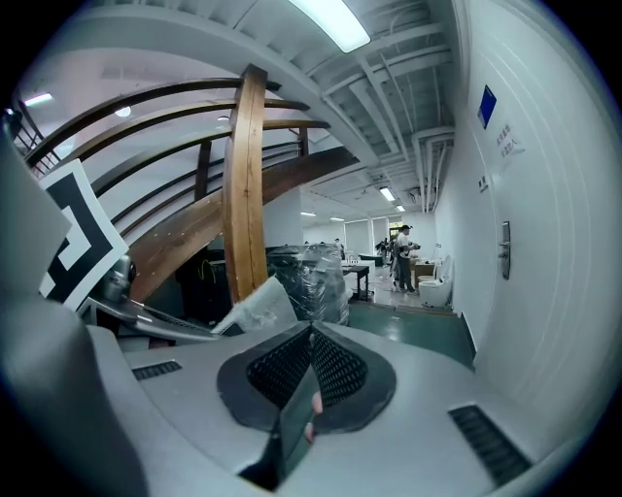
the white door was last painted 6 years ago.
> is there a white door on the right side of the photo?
yes, there's a white door on the right.
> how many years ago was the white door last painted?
it was last painted 6 years ago.
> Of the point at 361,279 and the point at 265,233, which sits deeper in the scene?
The point at 361,279.
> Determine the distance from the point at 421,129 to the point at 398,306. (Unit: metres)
2.70 m.
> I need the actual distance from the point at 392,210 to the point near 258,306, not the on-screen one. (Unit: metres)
5.19 m.
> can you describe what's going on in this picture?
it's a fisheye view of a bright indoor space with white walls, a green floor and pipes along the ceiling. curved wooden rails and a wooden post stand on the left, next to something wrapped in clear plastic. a person in a cap is standing further back near some tables.
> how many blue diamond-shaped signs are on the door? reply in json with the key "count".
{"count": 1}
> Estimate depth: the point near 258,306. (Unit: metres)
0.16 m.
